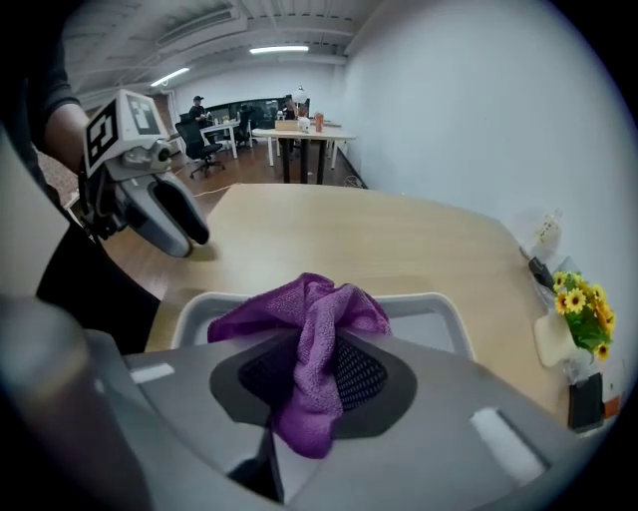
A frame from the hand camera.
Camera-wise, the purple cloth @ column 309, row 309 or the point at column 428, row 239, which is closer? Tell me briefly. Closer: the purple cloth @ column 309, row 309
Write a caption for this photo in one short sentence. A gripper holds a purple cloth over a grey tray on a wooden table.
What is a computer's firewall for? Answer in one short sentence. A firewall filters network traffic to block unwanted connections.
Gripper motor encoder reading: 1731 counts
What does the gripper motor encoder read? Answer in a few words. 1731 counts
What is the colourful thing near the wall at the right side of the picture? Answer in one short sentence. It is a bunch of yellow flowers.
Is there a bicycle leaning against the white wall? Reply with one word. No
